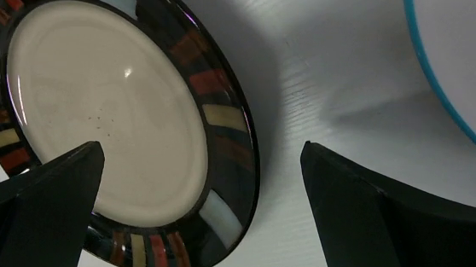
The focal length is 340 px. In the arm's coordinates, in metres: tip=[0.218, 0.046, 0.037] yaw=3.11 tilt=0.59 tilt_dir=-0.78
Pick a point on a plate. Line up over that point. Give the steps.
Plate: pixel (80, 50)
Going straight down, the gripper lands at: (217, 128)
Gap right in the picture ≈ -0.097 m
Gap up in the picture ≈ 0.022 m
Picture right, in the arm's axes = (cos(yaw), sin(yaw)) = (cos(3.11), sin(3.11)) = (-1.000, 0.032)
Picture up, in the arm's axes = (-sin(yaw), cos(yaw)) = (-0.032, -1.000)
Move = gap right × picture right + gap up × picture up = -0.097 × (-1.000, 0.032) + 0.022 × (-0.032, -1.000) = (0.096, -0.025) m
New position = tip + move = (0.218, 0.046) + (0.096, -0.025) = (0.314, 0.021) m
Distance to move = √(0.096² + (-0.025)²) = 0.099 m
Already lined up (within 0.02 m)? 0.099 ≥ 0.02, so no
